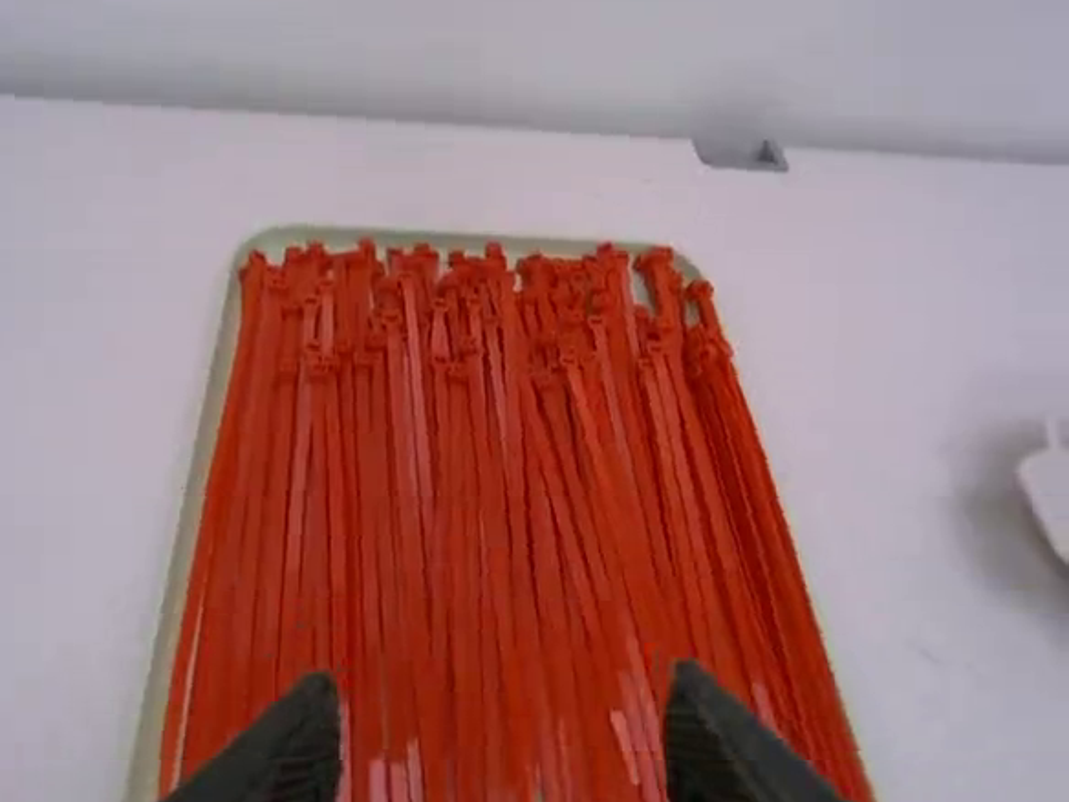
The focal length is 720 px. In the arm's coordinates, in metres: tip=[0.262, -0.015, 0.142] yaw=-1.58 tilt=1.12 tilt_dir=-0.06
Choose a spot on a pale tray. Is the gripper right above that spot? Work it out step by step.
Pale tray: pixel (205, 440)
Where the gripper would land: below the image
Offset right in the image: about -0.114 m
Offset up in the image: about 0.165 m
Image right, in the arm's axes = (cos(yaw), sin(yaw)) = (cos(-1.58), sin(-1.58)) = (-0.009, -1.000)
Image up, in the arm's axes = (-sin(yaw), cos(yaw)) = (1.000, -0.009)
Move = offset right * image right + offset up * image up = -0.114 * (-0.009, -1.000) + 0.165 * (1.000, -0.009) = (0.166, 0.113) m
Goal = tip + move = (0.262, -0.015) + (0.166, 0.113) = (0.428, 0.098) m
Distance to move = sqrt(0.166^2 + 0.113^2) = 0.201 m
Lined up (within 0.02 m)? 0.201 >= 0.02, so no
